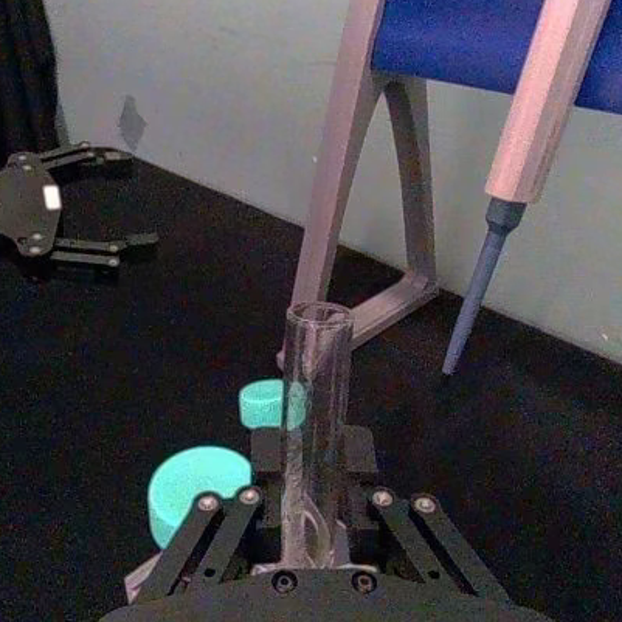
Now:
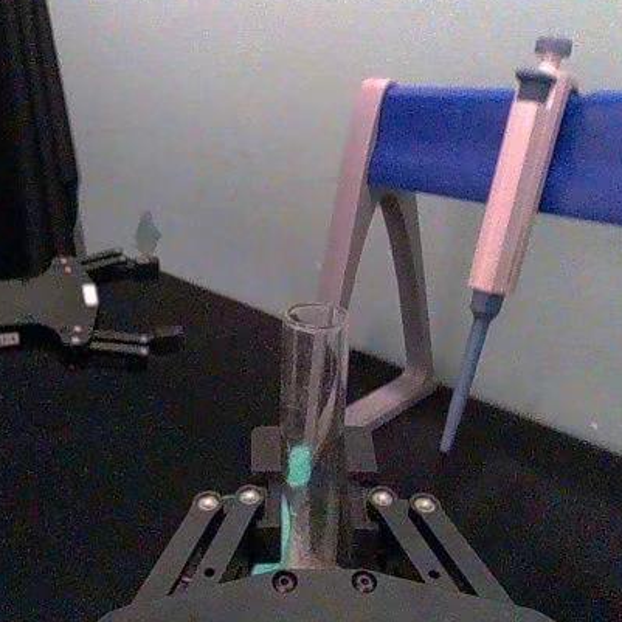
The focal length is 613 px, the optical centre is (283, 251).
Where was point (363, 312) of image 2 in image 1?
[361, 209]
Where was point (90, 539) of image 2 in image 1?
[66, 458]
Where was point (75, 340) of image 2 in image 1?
[34, 250]
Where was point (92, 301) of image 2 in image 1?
[54, 205]
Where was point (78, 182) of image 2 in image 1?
[55, 63]
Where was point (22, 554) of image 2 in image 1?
out of view
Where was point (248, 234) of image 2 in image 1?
[239, 123]
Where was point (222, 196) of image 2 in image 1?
[210, 79]
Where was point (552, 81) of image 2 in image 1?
out of view
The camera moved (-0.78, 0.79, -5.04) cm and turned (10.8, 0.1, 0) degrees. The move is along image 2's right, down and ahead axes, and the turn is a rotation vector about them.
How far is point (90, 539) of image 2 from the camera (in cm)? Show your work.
Same point in image 1: (66, 458)
Lens distortion: small
Without the rotation = (66, 458) rotated by (-10.8, -0.1, 0) degrees = (46, 597)
Parallax in y = 597 - 539 = 58 px
Pixels from centre = 597 - 251 = 346 px
Depth = (focal length * move down - pixels from centre * move ahead) / parallax = (613 * 0.79 - 346 * (-5.04)) / 58 = (484.27 - (-1743.84)) / 58 = 2228.11 / 58 = 38.4 cm
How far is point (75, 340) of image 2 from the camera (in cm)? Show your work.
Same point in image 1: (34, 250)
Lens distortion: small
Without the rotation = (34, 250) rotated by (-10.8, -0.1, 0) degrees = (28, 367)
Parallax in x = 28 - 75 = -47 px
Pixels from centre = 28 - 283 = -255 px
Depth = (focal length * move right - pixels from centre * move ahead) / parallax = (613 * (-0.78) - (-255) * (-5.04)) / (-47) = (-478.14 - 1285.2) / (-47) = -1763.34 / (-47) = 37.5 cm
